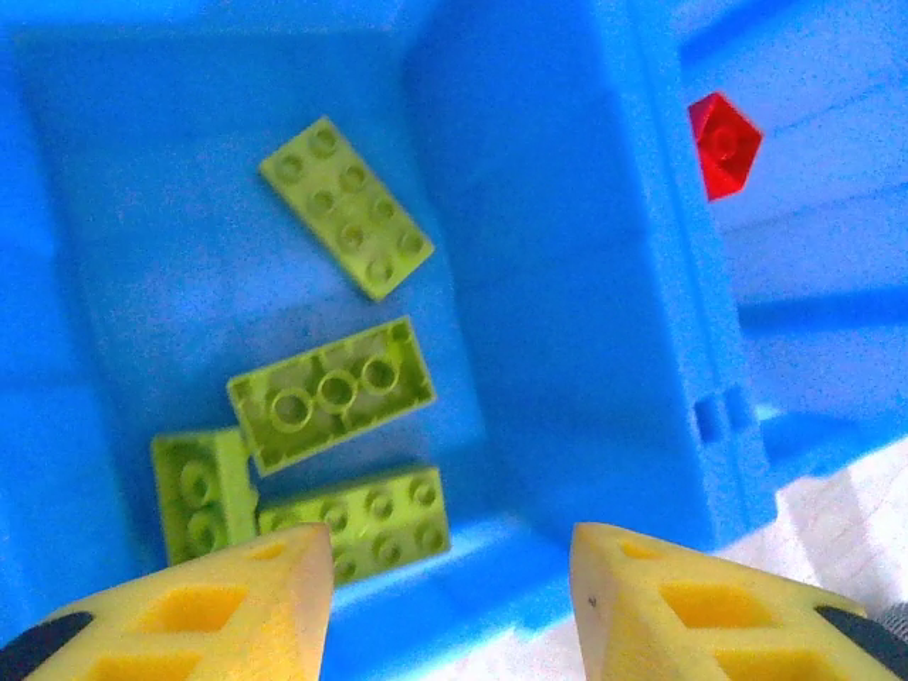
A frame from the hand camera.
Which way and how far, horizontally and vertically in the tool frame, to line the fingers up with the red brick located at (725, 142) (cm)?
Go 11.9 centimeters to the right and 4.6 centimeters up.
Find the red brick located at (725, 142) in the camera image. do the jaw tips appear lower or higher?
The jaw tips are lower in the camera image.
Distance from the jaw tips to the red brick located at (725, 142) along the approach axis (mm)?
It's 181 millimeters.
